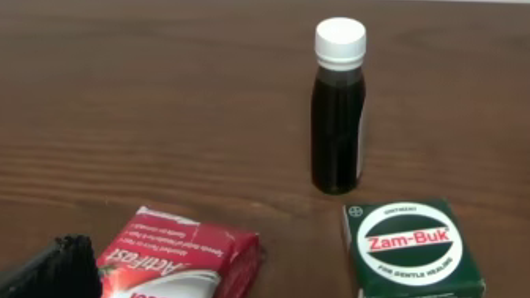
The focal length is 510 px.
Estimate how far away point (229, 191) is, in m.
0.34
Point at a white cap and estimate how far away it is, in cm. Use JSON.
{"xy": [341, 33], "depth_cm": 29.1}
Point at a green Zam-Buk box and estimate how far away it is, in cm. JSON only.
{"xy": [417, 275], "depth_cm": 26.0}
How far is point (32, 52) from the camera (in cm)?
50.5
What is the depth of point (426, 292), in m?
0.25
